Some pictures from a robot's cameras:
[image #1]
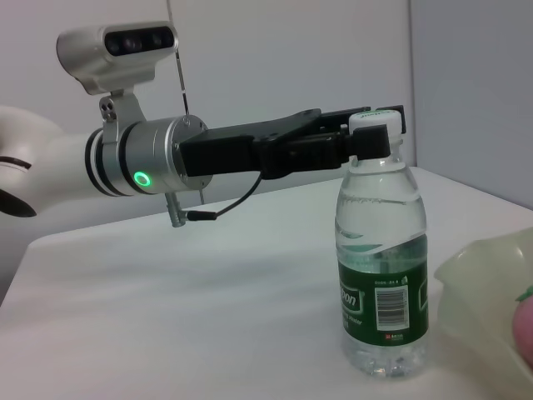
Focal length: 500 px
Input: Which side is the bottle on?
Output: right
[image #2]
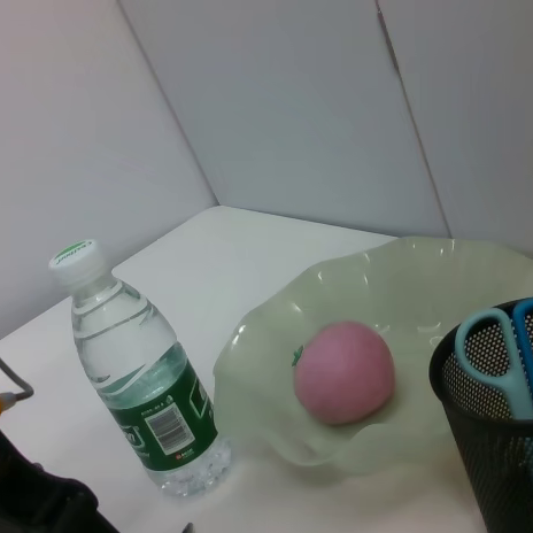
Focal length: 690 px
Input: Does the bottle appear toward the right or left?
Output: left
